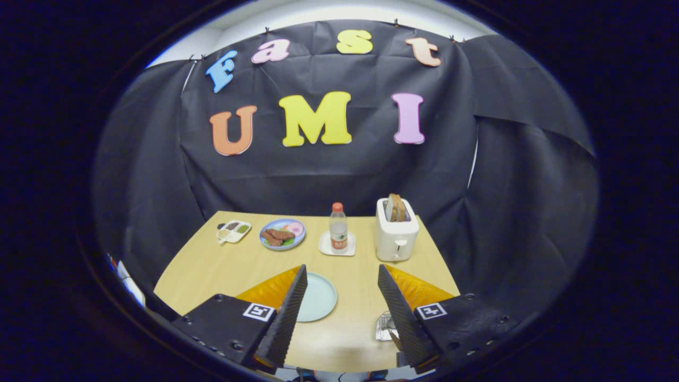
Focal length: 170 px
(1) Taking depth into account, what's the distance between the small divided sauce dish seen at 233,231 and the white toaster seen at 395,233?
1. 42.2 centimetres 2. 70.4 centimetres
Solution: 2
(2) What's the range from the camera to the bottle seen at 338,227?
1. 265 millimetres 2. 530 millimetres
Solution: 2
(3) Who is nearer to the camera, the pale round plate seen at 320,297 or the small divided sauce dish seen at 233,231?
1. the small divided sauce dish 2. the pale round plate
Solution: 2
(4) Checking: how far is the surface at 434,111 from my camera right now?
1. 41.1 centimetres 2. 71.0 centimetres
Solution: 2
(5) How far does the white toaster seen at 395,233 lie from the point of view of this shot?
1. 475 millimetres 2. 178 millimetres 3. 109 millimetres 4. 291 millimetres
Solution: 1
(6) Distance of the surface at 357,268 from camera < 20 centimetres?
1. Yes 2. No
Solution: 2
